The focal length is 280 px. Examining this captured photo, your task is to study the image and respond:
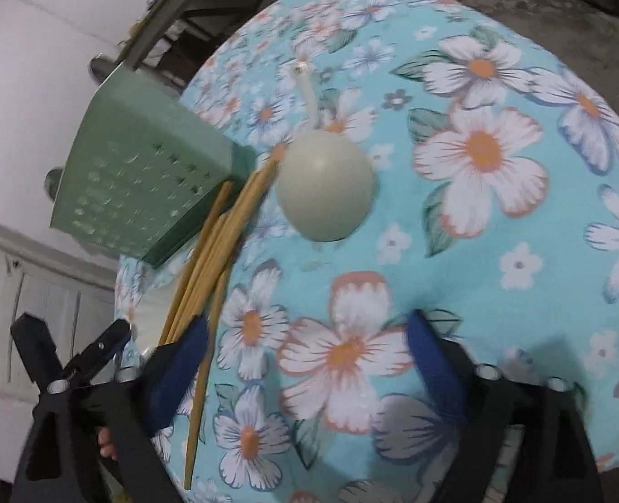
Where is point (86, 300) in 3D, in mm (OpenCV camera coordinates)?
(-1297, 297, 1223)

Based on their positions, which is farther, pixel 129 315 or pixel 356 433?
pixel 129 315

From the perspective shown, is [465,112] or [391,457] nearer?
[391,457]

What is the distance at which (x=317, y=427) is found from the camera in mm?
112

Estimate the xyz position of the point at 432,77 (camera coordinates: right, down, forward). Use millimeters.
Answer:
(73, -101, 128)

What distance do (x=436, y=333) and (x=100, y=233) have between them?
293 mm

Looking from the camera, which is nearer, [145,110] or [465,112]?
[465,112]

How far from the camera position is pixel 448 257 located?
0.333 ft

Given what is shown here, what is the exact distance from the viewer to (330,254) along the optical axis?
0.14m

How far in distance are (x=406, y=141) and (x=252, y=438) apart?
183 millimetres

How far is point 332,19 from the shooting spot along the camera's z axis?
21.4cm

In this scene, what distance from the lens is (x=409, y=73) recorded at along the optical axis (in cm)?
13.9

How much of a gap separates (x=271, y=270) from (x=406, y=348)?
0.09 m

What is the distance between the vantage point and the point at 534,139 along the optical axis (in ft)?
0.28

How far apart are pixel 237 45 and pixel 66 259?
1.40 metres

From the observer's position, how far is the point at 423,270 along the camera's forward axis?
107 mm

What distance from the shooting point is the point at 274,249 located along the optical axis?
165 mm

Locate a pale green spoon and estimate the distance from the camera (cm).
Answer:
(324, 184), 13.1 cm

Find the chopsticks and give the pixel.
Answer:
(214, 253)
